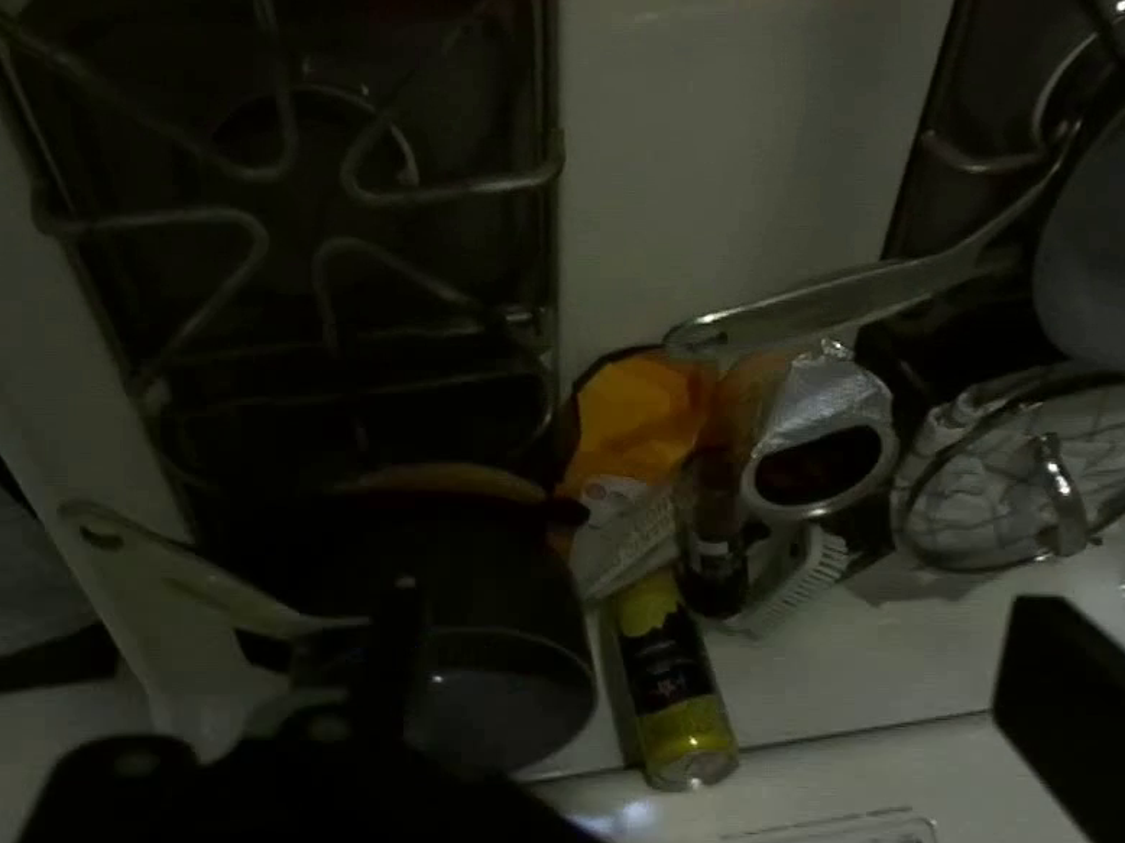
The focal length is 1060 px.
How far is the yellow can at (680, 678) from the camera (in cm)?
68.1
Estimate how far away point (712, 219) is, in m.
0.509
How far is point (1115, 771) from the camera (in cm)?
13.1
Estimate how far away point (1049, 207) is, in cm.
43.8
